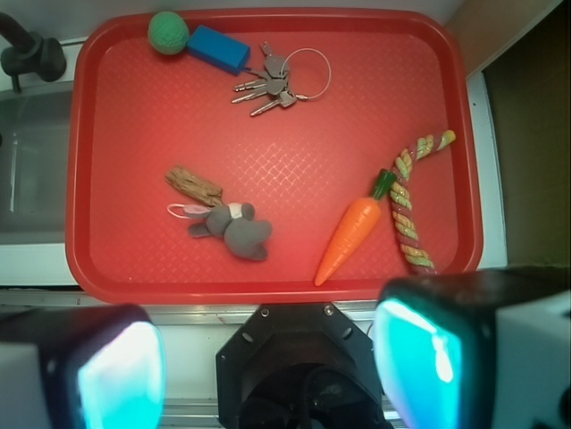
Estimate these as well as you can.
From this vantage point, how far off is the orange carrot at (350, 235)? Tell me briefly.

I'd estimate 27.8 centimetres.

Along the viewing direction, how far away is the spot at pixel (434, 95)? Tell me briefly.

Maybe 31.2 centimetres.

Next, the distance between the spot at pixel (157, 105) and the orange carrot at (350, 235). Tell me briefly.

23.7 centimetres

